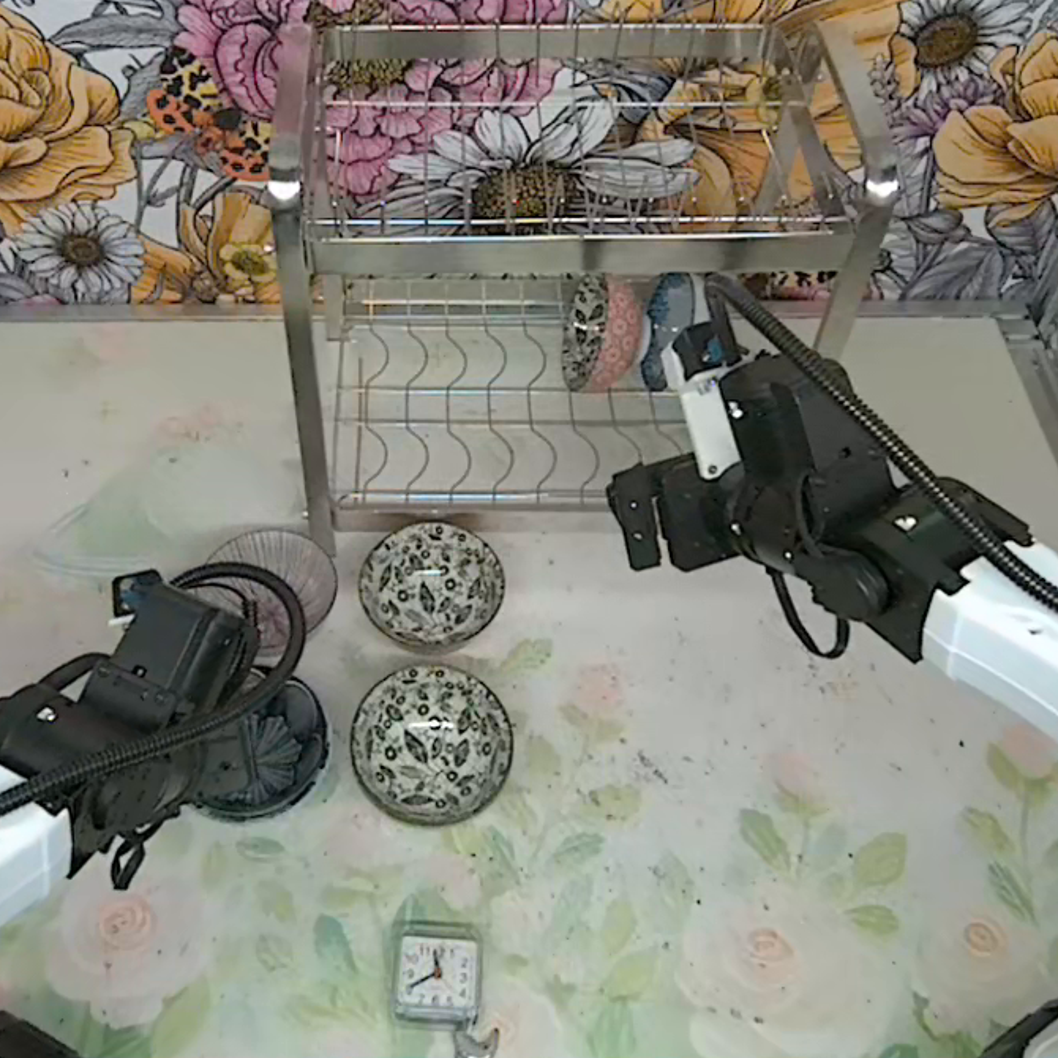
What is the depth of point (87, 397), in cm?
116.8
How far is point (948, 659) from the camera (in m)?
0.563
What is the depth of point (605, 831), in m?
0.895
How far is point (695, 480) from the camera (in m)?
0.739
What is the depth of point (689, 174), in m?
1.145
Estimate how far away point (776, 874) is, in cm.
87.4
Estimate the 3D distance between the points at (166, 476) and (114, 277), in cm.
24.7
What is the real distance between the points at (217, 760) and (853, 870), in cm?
47.5
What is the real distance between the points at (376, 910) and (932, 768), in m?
0.443
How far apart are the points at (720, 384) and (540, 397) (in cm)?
46.7
